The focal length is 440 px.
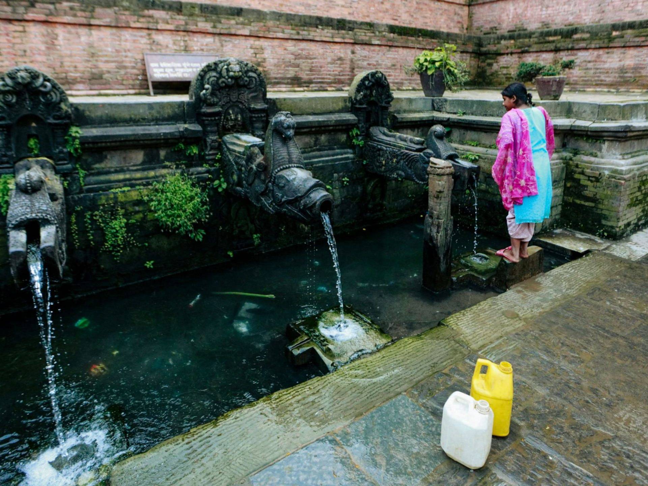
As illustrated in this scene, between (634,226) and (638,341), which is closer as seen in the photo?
(638,341)

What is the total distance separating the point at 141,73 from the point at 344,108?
3.87 meters

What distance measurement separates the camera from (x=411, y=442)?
2650 mm

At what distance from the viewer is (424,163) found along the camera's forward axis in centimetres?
569

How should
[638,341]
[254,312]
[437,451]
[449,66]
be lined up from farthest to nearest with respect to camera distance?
[449,66]
[254,312]
[638,341]
[437,451]

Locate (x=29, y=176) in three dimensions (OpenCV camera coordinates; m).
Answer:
(-2.65, -0.60, 3.94)

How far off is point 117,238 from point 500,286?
458 centimetres

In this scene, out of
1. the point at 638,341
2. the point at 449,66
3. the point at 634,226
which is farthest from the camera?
the point at 449,66

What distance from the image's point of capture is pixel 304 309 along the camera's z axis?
16.5ft

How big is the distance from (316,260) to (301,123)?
6.44ft

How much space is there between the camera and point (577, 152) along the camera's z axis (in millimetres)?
6379

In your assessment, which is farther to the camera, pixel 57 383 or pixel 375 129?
pixel 375 129

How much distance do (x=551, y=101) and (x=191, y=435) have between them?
21.5 feet

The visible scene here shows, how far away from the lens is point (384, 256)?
645 cm

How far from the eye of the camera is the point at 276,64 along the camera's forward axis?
9.35m

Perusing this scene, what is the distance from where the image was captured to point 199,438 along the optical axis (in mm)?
2713

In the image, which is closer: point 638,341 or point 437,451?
point 437,451

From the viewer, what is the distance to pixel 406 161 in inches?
239

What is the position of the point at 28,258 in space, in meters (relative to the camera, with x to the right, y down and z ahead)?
(-2.49, 0.13, 3.70)

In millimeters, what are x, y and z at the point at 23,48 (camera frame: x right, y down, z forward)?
(-4651, -3015, 6793)

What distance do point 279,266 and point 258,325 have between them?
5.04 ft

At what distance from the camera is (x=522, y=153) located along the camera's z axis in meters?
4.51

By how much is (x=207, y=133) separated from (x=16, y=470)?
394cm
